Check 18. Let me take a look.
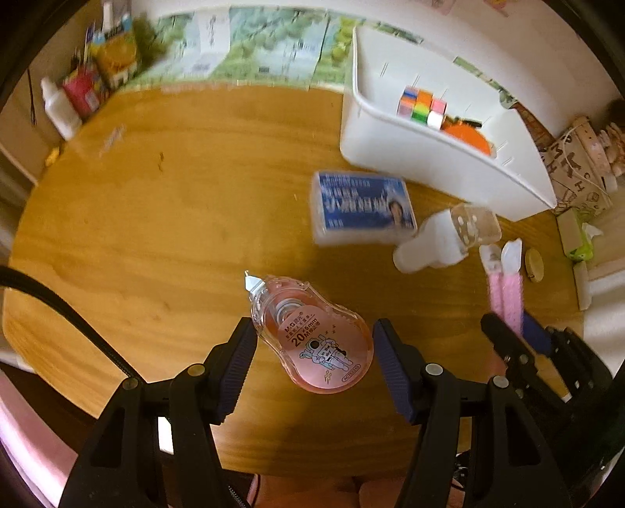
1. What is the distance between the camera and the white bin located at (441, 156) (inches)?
7.4 in.
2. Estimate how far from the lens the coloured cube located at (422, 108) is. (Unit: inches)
8.4 in.
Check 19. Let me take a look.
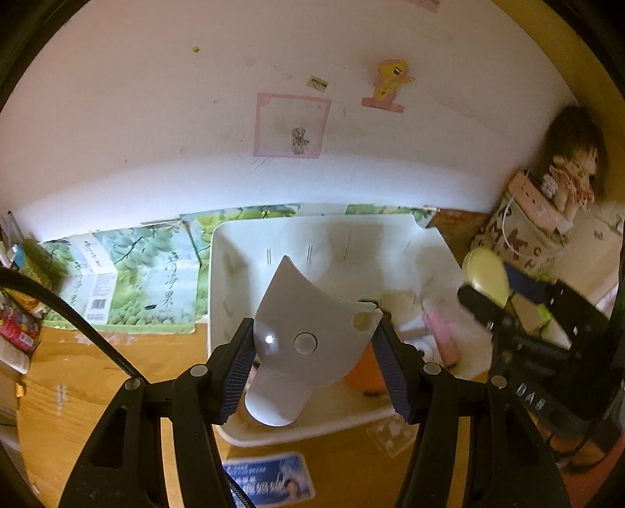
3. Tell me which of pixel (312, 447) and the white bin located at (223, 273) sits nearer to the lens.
Pixel (312, 447).
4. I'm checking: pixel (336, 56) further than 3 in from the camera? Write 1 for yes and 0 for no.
1
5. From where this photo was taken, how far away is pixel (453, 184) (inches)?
12.1 in.
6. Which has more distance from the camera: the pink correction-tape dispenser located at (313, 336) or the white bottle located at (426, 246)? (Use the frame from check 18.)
The white bottle.
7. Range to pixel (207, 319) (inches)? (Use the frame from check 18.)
7.0 in.
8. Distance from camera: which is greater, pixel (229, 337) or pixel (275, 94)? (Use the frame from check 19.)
Pixel (229, 337).
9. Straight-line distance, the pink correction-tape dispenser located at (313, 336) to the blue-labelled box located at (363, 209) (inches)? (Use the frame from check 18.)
4.6 in.
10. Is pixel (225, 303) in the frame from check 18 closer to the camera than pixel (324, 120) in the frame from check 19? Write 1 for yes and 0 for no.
1
